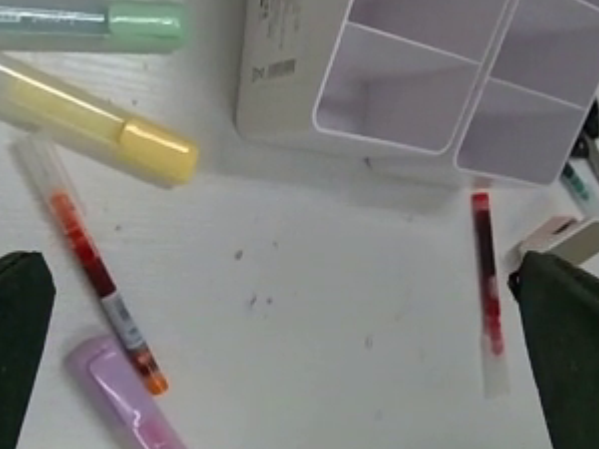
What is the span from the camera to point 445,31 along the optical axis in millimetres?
423

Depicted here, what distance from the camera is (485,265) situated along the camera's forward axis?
0.538 metres

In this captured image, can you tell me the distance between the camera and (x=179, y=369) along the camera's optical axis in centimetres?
40.7

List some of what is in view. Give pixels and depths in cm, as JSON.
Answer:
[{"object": "highlighters", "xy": [75, 115], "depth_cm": 35.8}, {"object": "tray", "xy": [273, 23], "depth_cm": 39.7}]

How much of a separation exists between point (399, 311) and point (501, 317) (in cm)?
9.8

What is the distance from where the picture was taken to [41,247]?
363mm

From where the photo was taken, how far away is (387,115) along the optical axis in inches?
17.91

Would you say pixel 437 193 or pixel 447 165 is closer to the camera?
pixel 447 165

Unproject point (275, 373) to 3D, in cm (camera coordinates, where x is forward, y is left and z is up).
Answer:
(44.2, 1.3, -8.3)

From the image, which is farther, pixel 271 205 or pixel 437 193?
pixel 437 193

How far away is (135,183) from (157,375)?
0.096 meters

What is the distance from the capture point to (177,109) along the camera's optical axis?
40.2cm

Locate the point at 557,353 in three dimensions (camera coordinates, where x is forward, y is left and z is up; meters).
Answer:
(0.129, -0.042, -0.021)

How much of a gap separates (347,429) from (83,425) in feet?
0.541

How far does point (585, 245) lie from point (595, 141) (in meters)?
0.112

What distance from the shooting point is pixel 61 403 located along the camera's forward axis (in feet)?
1.218

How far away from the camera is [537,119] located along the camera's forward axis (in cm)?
48.1

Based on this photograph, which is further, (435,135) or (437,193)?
(437,193)
